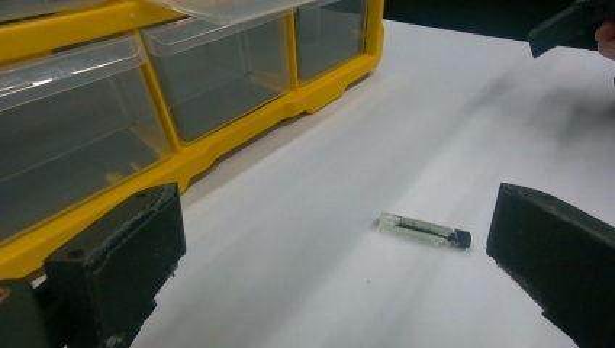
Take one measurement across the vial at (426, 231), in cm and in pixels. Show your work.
True size ≈ 5.3 cm
Edge pixels: (378, 220), (470, 242)
Size in the image = √((470 - 378)² + (242 - 220)²) = 95 px
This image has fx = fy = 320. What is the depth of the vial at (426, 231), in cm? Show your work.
Depth = focal length · true size / size in the image = 320 · 5.3 / 95 = 17.9 cm
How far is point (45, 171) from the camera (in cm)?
16.5
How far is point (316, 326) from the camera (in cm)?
15.4
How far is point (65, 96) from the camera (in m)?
0.16
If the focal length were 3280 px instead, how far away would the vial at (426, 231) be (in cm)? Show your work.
Depth = focal length · true size / size in the image = 3280 · 5.3 / 95 = 183.0 cm
